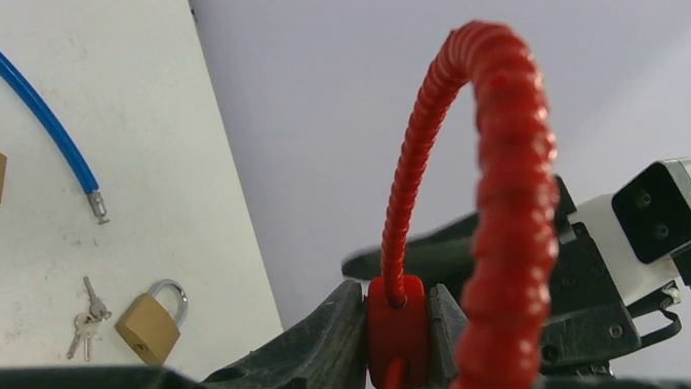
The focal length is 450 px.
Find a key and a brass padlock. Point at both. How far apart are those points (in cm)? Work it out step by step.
Key: pixel (98, 310), depth ≈ 42.9 cm
Brass padlock: pixel (147, 325), depth ≈ 46.6 cm
Offset across the image ≈ 3.4 cm
Depth offset = 46.6 − 42.9 = 3.7 cm
Straight-line distance = √(offset across the image² + depth offset²) = √(3.4² + 3.7²) = 5.0 cm
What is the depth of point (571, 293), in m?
0.220
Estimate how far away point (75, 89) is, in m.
0.466
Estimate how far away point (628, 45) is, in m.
0.752
